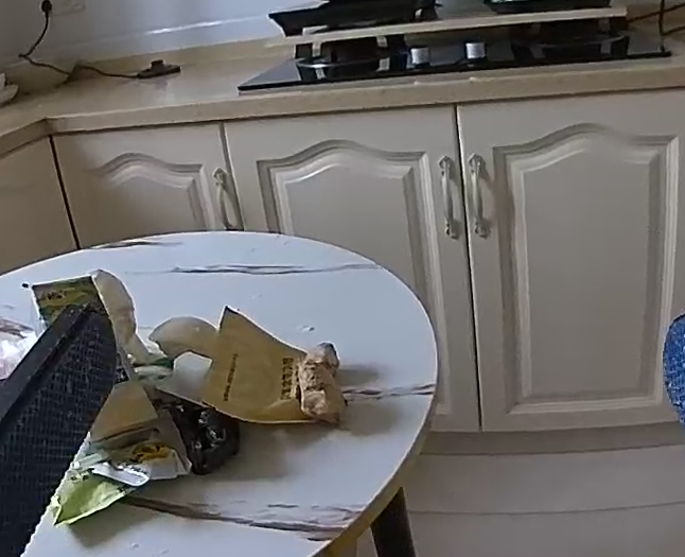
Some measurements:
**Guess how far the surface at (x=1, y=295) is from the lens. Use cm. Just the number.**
65.2

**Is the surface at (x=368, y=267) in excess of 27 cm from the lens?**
Yes

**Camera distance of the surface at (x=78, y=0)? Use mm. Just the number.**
1605

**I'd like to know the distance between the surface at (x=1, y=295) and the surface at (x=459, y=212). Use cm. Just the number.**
69.0

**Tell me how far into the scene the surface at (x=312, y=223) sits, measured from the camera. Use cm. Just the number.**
111.6

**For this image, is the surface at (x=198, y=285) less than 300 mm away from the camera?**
No

